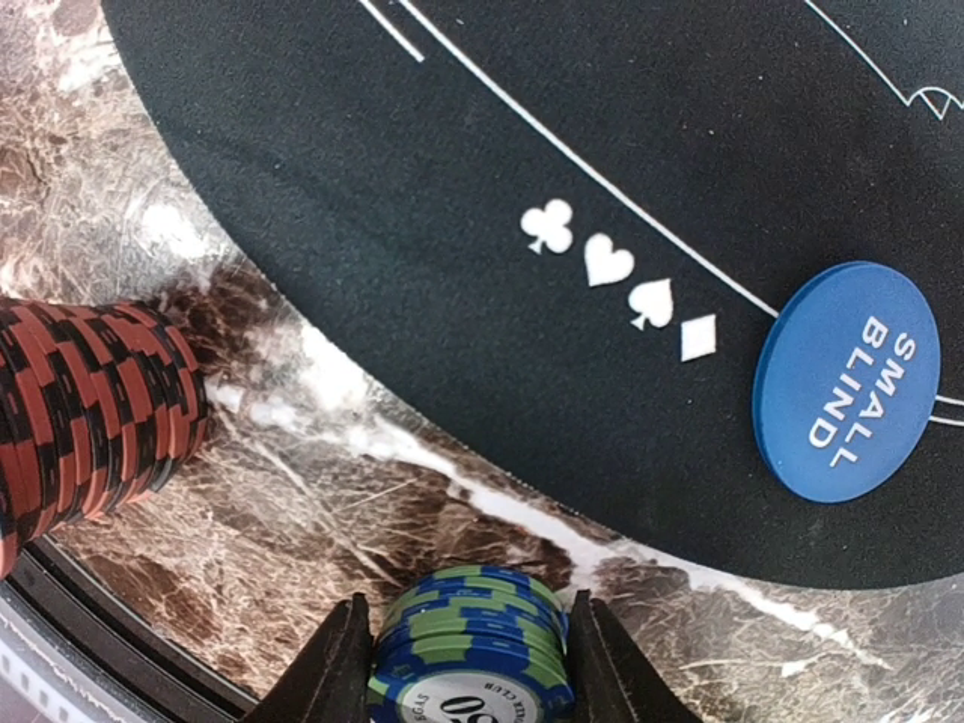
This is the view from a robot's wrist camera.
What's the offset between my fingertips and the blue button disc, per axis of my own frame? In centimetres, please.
Head 7.1 cm right, 5.1 cm up and 0.9 cm forward.
